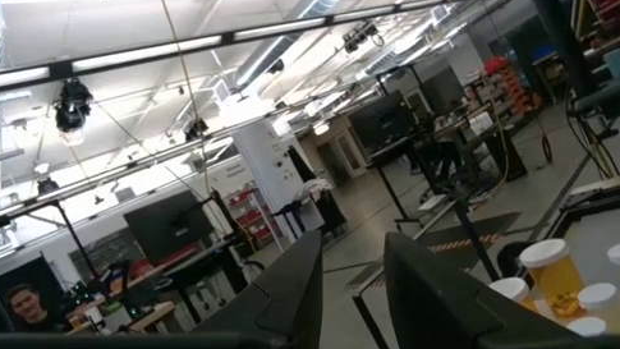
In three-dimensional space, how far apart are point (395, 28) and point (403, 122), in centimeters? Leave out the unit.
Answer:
158.1
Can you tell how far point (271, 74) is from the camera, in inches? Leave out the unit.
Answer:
186.5
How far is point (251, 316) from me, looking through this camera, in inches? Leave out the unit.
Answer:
2.5
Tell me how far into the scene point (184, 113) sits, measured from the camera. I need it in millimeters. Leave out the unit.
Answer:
4876
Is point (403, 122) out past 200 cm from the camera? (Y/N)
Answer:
Y
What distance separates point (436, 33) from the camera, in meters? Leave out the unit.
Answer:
5.073
